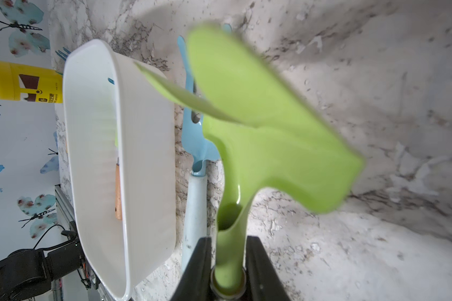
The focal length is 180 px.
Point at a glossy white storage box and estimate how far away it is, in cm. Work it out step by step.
Pixel: (126, 246)
Edge pixels: (114, 52), (133, 287)
Size in the image = √((133 - 114)² + (287 - 52)²) = 236 px
Physical size ≈ 19.5 cm
Depth = focal length × physical size / size in the image = 180 × 19.5 / 236 = 14.9 cm
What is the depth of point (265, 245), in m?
0.148
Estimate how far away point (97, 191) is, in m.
0.271
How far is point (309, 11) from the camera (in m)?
0.113
